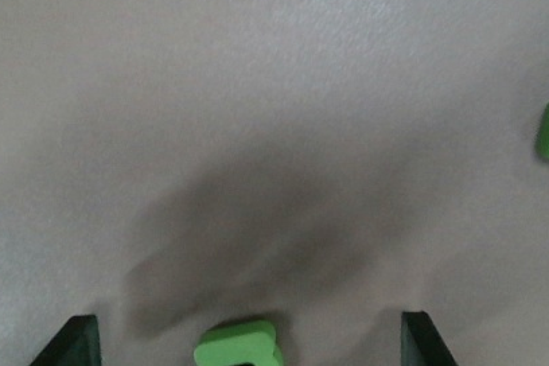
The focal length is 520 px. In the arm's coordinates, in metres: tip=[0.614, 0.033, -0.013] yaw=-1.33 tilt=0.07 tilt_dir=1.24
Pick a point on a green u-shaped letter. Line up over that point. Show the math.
Green u-shaped letter: at (240, 365)
Spot straight below the gripper: (250, 322)
Gap right in the image: about -0.003 m
Gap up in the image: about -0.012 m
Image right, in the arm's axes = (cos(yaw), sin(yaw)) = (cos(-1.33), sin(-1.33)) = (0.238, -0.971)
Image up, in the arm's axes = (-sin(yaw), cos(yaw)) = (0.971, 0.238)
Move = gap right * image right + gap up * image up = -0.003 * (0.238, -0.971) + (-0.012) * (0.971, 0.238) = (-0.012, 0.000) m
Target = tip + move = (0.614, 0.033) + (-0.012, 0.000) = (0.602, 0.033) m
Distance to move = sqrt((-0.012)^2 + 0.000^2) = 0.012 m
Lined up already (within 0.02 m)? 0.012 < 0.02, so yes
